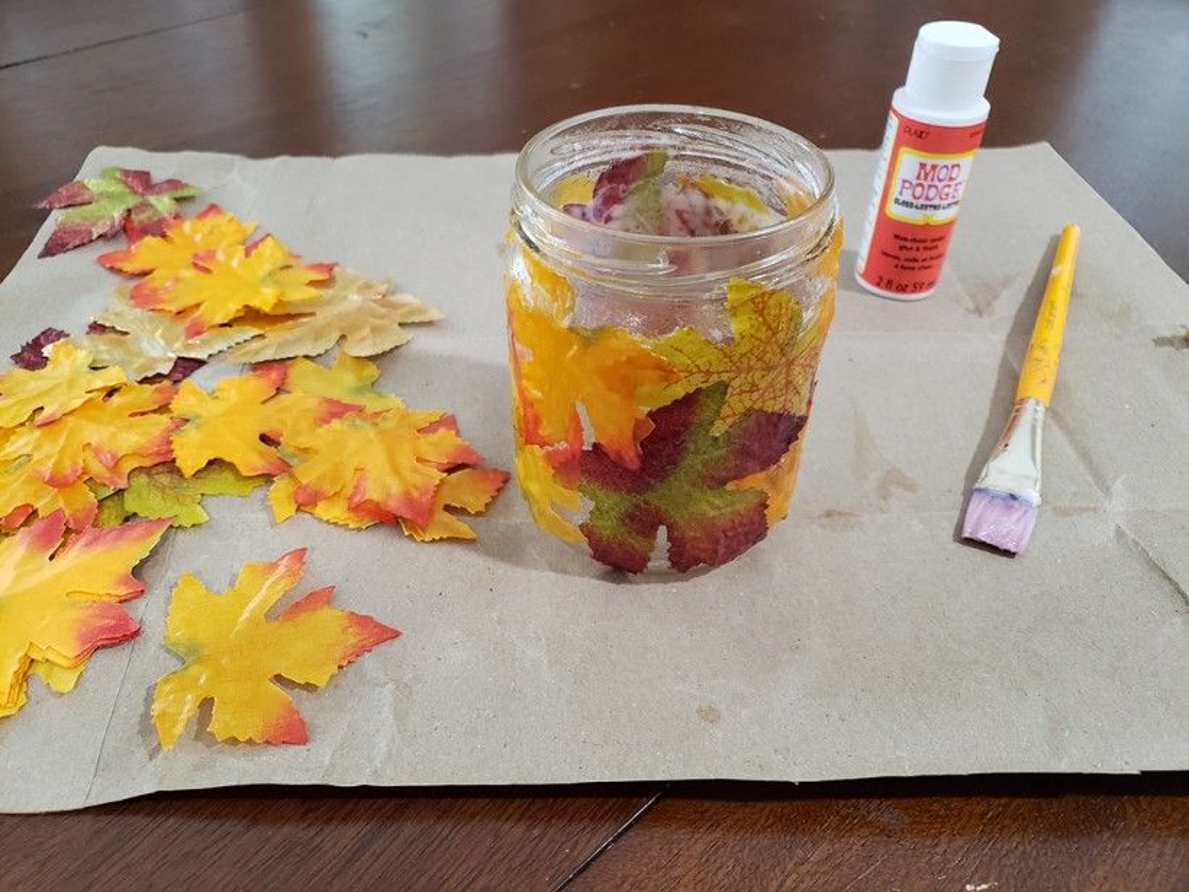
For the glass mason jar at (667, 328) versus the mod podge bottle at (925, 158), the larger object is the glass mason jar.
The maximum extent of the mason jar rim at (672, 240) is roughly 9.0 cm.
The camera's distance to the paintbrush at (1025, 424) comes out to 45.3 cm.
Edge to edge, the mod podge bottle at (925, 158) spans 3.4 cm.
